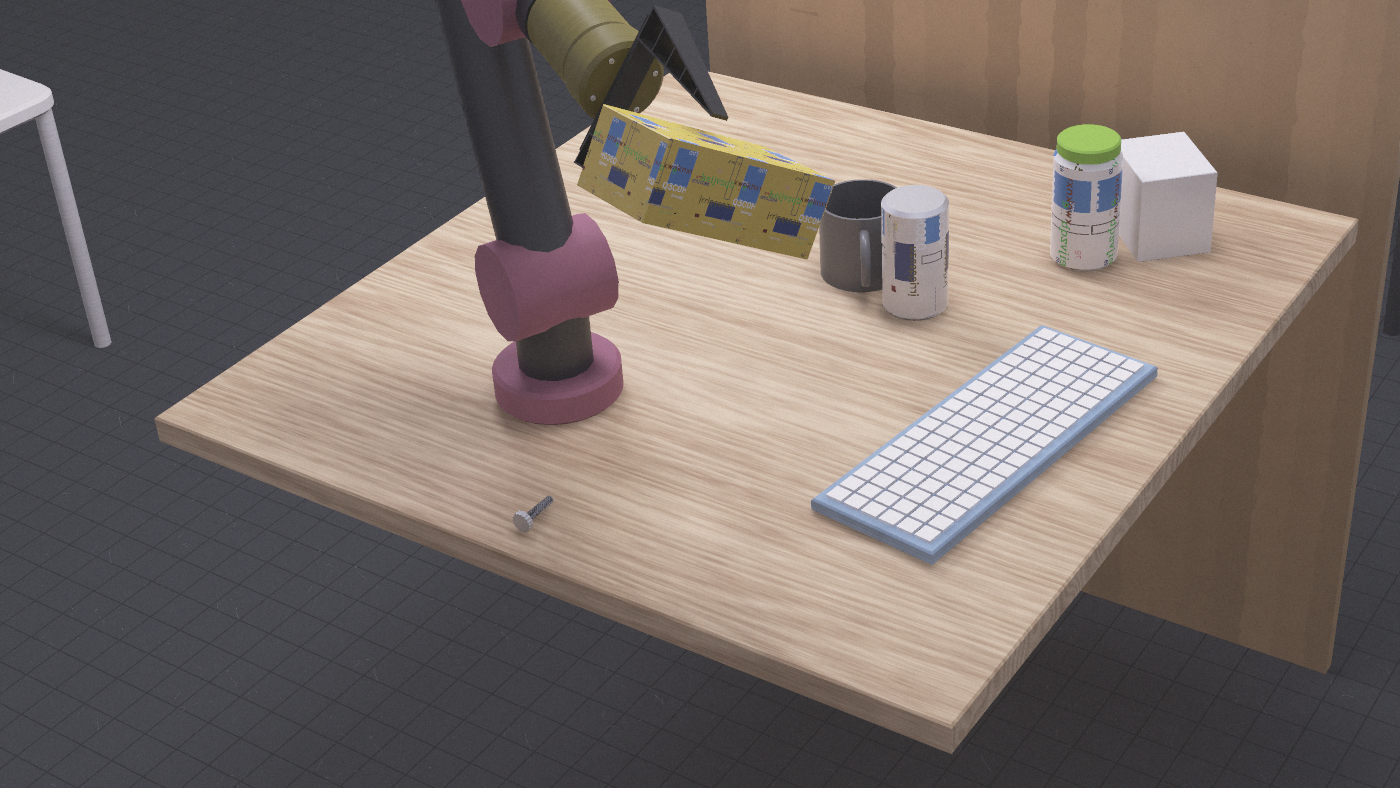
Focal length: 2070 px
sensor-to-point column 39, row 540 distance: 3.01 m.
farther target (the jar seen at column 1086, row 197, the bolt seen at column 527, row 518): The jar.
distance from camera to point column 1042, row 197: 2.26 m.
closer one (the keyboard seen at column 983, row 443, point column 129, row 129): The keyboard seen at column 983, row 443.
sensor-to-point column 443, row 469 distance: 1.89 m.
range to point column 60, row 132: 4.17 m.
